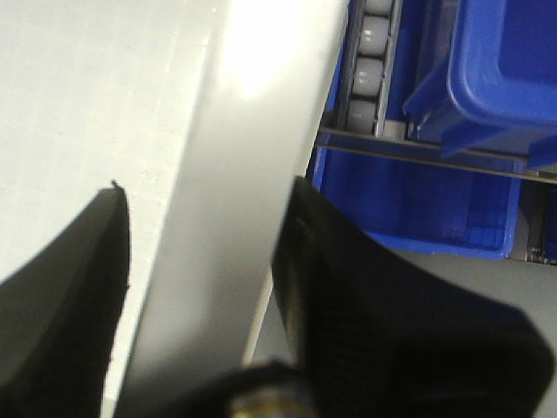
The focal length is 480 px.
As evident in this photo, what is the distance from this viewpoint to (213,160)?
0.272ft

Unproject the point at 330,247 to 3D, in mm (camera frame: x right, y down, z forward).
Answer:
(10, 7, 90)

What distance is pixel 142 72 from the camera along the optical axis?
0.28m

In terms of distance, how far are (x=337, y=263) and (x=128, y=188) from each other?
21.8 centimetres

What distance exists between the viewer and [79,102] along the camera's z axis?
27.9cm

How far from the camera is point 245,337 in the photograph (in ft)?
0.28

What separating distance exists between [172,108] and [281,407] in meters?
0.24

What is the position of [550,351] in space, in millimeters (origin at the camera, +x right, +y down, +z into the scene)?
(34, 18, 61)

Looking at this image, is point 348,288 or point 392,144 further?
point 392,144

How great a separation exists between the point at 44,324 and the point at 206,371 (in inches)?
1.10

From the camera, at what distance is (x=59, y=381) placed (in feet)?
0.23

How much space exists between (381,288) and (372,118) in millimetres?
328

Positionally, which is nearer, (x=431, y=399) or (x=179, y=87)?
(x=431, y=399)

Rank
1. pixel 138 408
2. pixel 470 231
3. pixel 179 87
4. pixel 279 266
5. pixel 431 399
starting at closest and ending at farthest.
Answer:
pixel 431 399 → pixel 138 408 → pixel 279 266 → pixel 179 87 → pixel 470 231

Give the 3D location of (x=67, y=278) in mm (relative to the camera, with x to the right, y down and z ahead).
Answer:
(-35, 11, 81)

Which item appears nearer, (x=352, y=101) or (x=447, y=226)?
(x=352, y=101)

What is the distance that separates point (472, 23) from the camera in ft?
0.68

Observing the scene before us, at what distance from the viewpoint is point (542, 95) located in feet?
0.69

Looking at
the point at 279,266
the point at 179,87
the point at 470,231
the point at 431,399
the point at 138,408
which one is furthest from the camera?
the point at 470,231

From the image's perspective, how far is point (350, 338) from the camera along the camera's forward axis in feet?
0.24

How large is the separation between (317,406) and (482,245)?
72.1cm

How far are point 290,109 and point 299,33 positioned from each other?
0.01 m

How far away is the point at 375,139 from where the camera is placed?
0.40 metres
